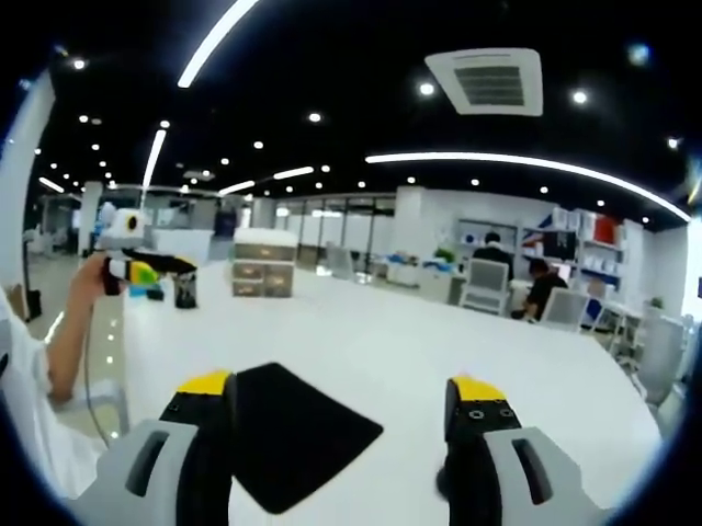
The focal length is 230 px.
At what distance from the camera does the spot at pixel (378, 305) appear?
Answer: Roughly 0.938 m.
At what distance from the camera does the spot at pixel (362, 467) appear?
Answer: Roughly 0.204 m.
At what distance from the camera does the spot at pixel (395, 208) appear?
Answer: Roughly 5.680 m.
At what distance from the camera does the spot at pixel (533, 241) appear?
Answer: Roughly 3.706 m.
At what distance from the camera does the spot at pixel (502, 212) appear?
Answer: Roughly 4.244 m.
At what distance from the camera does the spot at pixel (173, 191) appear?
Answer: Roughly 5.239 m.
